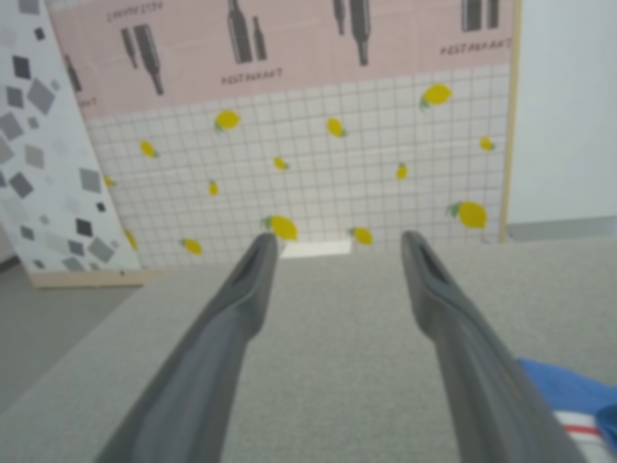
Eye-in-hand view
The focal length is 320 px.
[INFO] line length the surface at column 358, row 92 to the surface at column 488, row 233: 58.6 centimetres
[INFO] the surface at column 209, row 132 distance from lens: 96.5 centimetres
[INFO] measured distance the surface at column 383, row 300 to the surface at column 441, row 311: 29.6 centimetres
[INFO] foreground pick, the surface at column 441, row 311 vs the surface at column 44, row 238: the surface at column 441, row 311
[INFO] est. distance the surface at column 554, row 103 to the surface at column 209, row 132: 109.3 centimetres
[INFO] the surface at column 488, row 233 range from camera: 95.6 centimetres
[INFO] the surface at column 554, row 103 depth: 93.4 centimetres
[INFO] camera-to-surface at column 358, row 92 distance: 85.1 centimetres
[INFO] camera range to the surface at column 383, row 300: 37.2 centimetres
